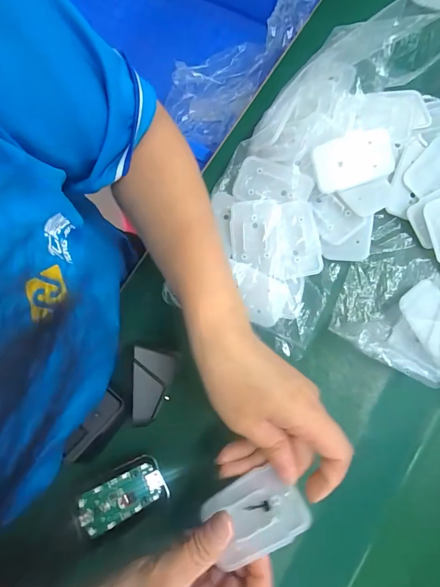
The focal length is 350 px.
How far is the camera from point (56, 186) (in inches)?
7.47

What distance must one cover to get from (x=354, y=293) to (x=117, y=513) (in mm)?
272

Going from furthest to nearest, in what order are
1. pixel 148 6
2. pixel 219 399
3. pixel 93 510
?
pixel 148 6, pixel 93 510, pixel 219 399

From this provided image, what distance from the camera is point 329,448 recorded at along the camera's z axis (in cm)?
20.9

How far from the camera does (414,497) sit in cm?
31.3

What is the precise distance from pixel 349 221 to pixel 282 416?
7.85 inches

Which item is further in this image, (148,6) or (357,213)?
(148,6)

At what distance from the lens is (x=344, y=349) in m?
0.318

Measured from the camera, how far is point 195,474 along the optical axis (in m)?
0.301

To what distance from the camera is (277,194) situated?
322mm

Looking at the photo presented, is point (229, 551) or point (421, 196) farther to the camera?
point (421, 196)

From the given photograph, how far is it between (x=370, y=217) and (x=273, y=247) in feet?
0.302

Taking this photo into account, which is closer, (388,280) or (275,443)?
(275,443)

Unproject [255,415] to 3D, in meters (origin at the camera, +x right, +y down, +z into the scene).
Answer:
(0.021, 0.073, 0.209)

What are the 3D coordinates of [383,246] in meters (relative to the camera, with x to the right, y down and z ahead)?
(0.152, -0.043, 0.322)

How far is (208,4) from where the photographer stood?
0.675m

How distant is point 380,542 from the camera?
1.018 ft

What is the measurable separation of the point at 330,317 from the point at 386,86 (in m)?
0.223

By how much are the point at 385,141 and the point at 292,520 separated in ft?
1.015

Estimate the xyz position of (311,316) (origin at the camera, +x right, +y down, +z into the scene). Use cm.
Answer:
(8.2, 2.1, 30.9)

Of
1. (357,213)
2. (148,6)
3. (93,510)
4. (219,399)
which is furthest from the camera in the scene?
(148,6)

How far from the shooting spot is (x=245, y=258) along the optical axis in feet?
1.053

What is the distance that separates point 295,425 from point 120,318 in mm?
192
